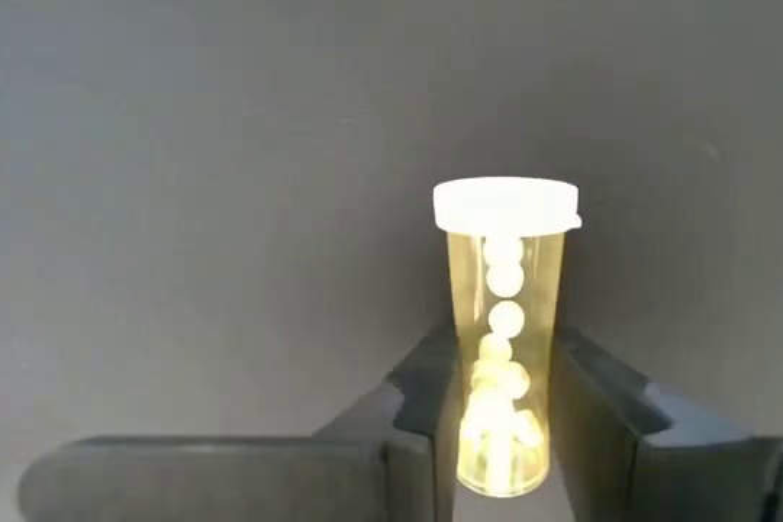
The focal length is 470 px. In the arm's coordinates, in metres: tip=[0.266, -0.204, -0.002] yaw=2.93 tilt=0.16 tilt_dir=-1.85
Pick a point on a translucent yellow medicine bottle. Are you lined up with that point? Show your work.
Translucent yellow medicine bottle: pixel (502, 369)
Where the gripper would land: (498, 347)
Error right in the image ≈ -0.002 m
Error up in the image ≈ 0.003 m
Image right, in the arm's axes = (cos(yaw), sin(yaw)) = (cos(2.93), sin(2.93)) = (-0.978, 0.210)
Image up, in the arm's axes = (-sin(yaw), cos(yaw)) = (-0.210, -0.978)
Move = error right * image right + error up * image up = -0.002 * (-0.978, 0.210) + 0.003 * (-0.210, -0.978) = (0.001, -0.003) m
New position = tip + move = (0.266, -0.204) + (0.001, -0.003) = (0.267, -0.207) m
Length of the move = sqrt(0.001^2 + (-0.003)^2) = 0.003 m
Lined up (within 0.02 m)? 0.003 < 0.02, so yes
